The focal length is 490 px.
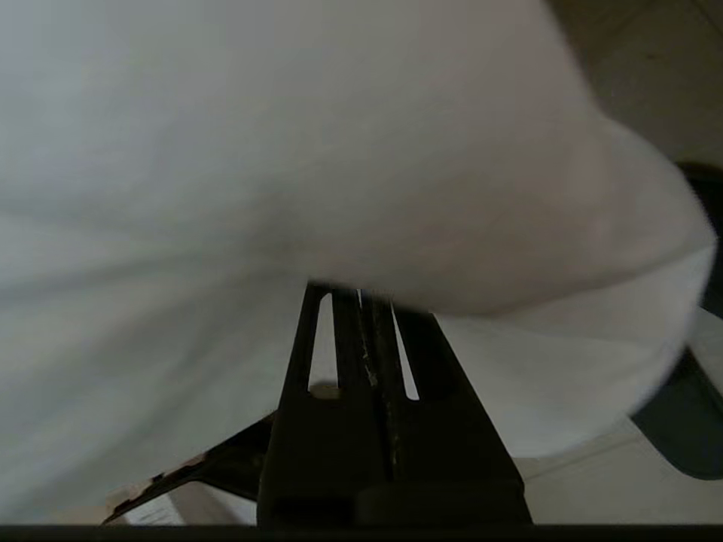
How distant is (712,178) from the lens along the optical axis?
1.904 feet

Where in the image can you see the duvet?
[368,189]

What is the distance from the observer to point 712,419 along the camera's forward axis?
652 mm

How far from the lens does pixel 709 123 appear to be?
56.7cm

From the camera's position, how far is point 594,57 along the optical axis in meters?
0.577

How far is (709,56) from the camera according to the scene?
55.0 cm

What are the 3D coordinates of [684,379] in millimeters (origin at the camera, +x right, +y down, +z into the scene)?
(399, 135, 632)

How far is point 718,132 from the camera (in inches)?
22.32

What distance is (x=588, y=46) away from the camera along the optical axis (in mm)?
575

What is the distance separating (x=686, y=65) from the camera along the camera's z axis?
557 millimetres

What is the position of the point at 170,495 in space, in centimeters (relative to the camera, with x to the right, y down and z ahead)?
(-24.9, 29.3, 61.4)
